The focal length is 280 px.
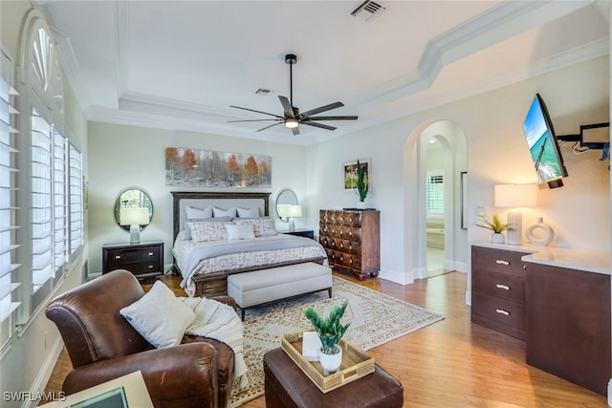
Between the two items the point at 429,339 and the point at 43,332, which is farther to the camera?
the point at 429,339

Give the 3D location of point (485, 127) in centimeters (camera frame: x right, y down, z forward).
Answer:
(223, -95, 351)

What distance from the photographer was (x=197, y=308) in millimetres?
2291

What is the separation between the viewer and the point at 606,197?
260 cm

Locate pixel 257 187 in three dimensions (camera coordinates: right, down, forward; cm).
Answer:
(-107, -36, 622)

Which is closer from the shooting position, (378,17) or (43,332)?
(43,332)

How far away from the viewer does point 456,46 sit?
288cm

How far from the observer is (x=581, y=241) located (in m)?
2.74

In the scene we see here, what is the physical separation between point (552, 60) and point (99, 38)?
434cm

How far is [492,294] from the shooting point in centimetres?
300

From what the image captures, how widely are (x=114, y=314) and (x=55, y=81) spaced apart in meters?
2.26

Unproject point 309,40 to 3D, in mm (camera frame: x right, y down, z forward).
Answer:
(34, -1662, 2867)

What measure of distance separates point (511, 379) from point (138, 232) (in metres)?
5.10

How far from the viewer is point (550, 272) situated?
2.29m

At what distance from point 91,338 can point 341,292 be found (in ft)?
10.3

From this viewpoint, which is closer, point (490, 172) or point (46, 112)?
point (46, 112)

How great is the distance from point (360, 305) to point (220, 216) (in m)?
3.09

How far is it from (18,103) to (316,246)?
355 centimetres

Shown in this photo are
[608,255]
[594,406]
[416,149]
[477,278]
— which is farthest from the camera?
[416,149]

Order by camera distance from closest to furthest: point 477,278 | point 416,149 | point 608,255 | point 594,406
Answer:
point 594,406
point 608,255
point 477,278
point 416,149

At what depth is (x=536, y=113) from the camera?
8.16ft

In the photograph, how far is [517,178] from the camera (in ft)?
10.5

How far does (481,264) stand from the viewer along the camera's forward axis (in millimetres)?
3109
